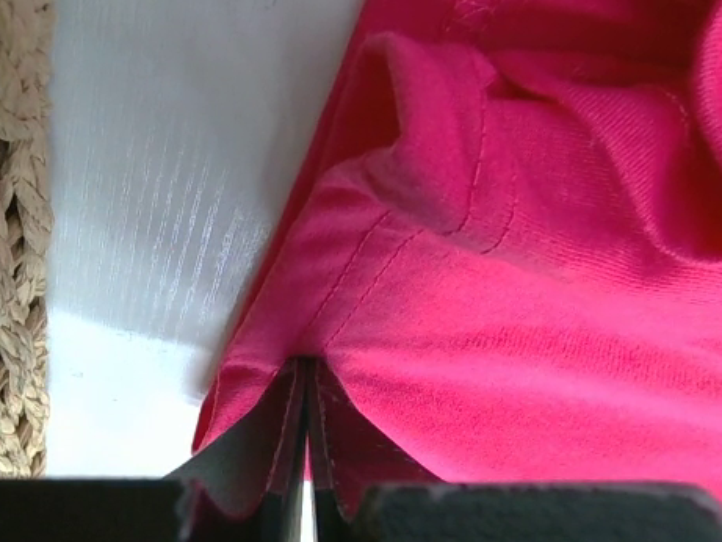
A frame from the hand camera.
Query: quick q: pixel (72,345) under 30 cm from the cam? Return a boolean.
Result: True
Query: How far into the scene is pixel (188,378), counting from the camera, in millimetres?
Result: 158 mm
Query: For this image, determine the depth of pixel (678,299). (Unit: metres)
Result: 0.119 m
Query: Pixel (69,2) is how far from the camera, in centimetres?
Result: 9.2 cm
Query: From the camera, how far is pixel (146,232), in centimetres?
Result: 12.4 cm
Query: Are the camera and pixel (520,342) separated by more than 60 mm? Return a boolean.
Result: True
